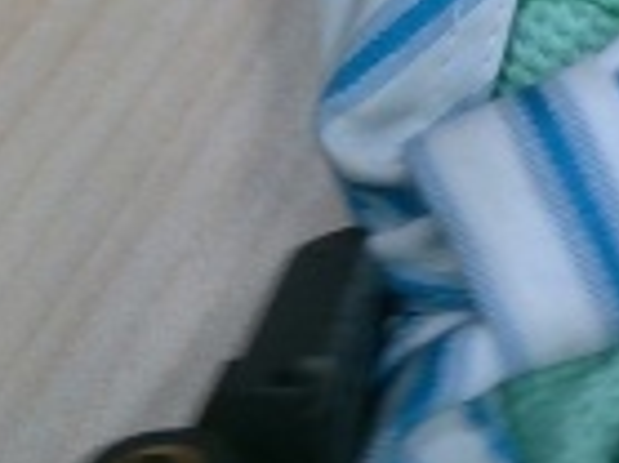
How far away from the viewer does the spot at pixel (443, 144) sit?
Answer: 8.8 centimetres or so.
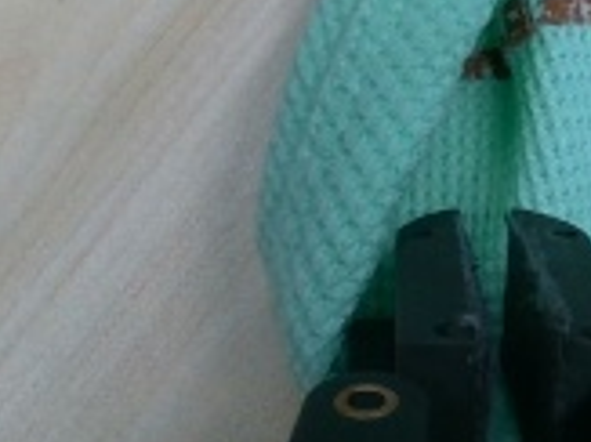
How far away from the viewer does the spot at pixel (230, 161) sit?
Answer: 12.3 centimetres or so.
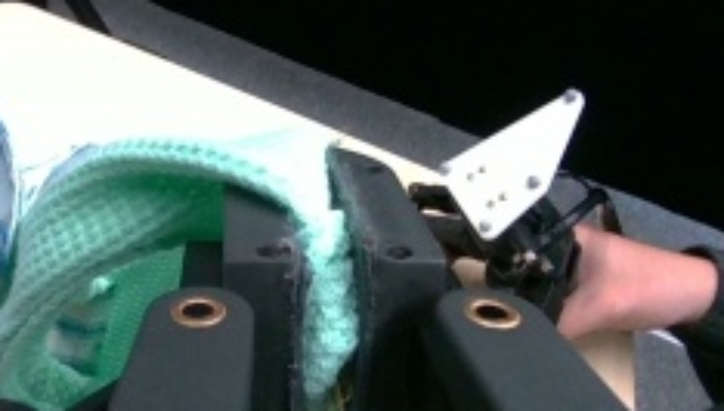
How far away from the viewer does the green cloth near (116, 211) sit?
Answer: 11.2 centimetres or so.
